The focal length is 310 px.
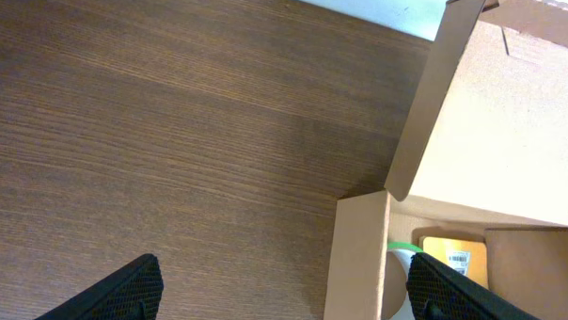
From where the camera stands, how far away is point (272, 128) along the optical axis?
1.097 feet

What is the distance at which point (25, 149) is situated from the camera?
28.4 cm

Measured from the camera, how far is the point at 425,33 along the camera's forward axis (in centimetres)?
39.5

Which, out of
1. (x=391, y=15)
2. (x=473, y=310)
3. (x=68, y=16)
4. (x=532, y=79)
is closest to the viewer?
(x=473, y=310)

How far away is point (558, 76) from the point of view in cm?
21.9

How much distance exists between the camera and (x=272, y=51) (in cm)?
35.4

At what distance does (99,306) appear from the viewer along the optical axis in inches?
2.59

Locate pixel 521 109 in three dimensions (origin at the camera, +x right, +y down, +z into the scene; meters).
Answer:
(0.178, -0.038, 0.224)

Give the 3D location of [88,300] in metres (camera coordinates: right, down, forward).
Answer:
(-0.042, 0.030, 0.066)

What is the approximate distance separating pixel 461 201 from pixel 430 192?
3.0 cm

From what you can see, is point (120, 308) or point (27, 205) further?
point (27, 205)

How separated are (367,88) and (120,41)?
27.9 centimetres

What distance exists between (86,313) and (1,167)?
12.02 inches

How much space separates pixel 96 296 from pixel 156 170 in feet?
0.819

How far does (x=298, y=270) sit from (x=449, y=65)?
0.745 ft

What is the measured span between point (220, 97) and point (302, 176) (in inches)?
4.83

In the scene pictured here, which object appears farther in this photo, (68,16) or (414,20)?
(414,20)

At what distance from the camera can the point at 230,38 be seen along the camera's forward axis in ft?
1.141

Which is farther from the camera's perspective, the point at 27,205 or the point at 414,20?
the point at 414,20

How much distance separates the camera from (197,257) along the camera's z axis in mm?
292

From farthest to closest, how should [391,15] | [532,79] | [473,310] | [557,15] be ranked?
[391,15], [532,79], [557,15], [473,310]

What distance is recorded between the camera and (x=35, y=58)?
0.992ft

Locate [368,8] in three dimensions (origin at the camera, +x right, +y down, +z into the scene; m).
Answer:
(0.104, -0.186, 0.373)
